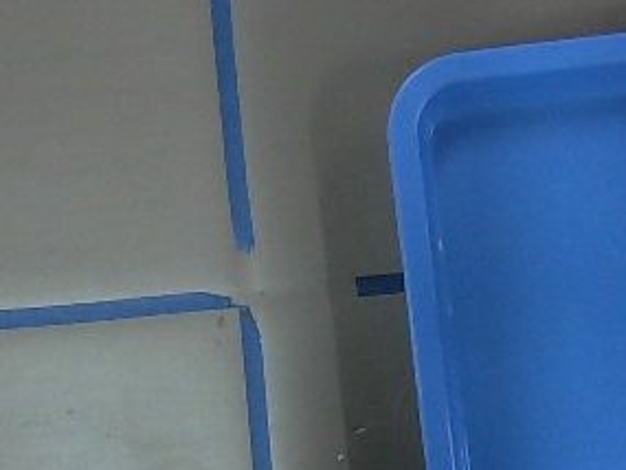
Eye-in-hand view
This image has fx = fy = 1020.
Depth of the spot at pixel 567,282 from the viewer? (in cm) Digits only.
=> 52.8
Depth of the spot at pixel 273,348 from the viewer? (in cm) Digits only.
=> 52.4
Depth of the spot at pixel 9,20 from the viewer? (in cm) Digits only.
=> 52.6
Depth of the spot at pixel 306,262 from the viewer? (in cm) Digits only.
=> 52.6
Depth of the spot at pixel 440,449 from the viewer? (in cm) Digits only.
=> 49.2
